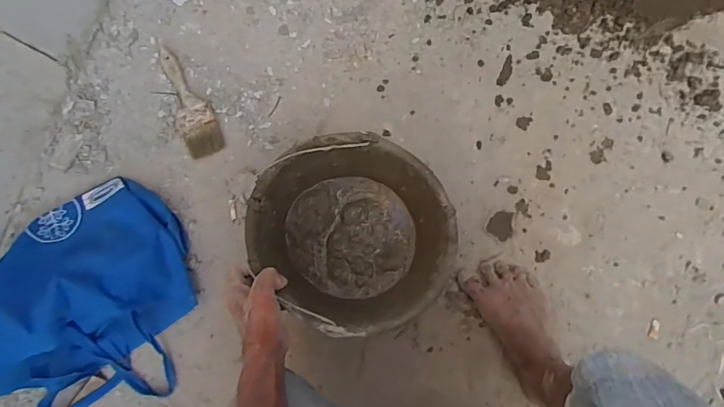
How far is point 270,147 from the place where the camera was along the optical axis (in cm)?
74.1

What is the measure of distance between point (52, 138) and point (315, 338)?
56.4cm

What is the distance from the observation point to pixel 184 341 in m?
0.720

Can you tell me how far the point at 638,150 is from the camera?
2.362ft

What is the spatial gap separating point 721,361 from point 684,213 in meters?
0.225

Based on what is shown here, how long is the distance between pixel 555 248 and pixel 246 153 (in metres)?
0.526

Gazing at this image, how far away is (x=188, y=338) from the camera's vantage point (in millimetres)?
723

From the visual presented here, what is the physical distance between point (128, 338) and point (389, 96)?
0.583 meters

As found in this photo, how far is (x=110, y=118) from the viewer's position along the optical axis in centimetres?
75.3

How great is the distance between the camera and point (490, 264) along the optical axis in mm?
705

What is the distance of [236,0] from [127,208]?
15.91 inches

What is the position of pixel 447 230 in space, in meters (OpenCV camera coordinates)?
(0.110, 0.035, 0.575)

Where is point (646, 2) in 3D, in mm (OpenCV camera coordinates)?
(431, -304, 684)

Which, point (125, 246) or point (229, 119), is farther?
point (229, 119)

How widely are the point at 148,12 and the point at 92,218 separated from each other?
374mm

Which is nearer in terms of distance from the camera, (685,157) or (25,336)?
(25,336)

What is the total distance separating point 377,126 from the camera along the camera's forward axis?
2.426 ft

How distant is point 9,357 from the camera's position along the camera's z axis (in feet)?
2.033

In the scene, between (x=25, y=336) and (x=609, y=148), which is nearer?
(x=25, y=336)

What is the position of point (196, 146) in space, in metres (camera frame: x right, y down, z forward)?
(-0.274, -0.094, 0.726)

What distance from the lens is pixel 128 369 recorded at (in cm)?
72.1
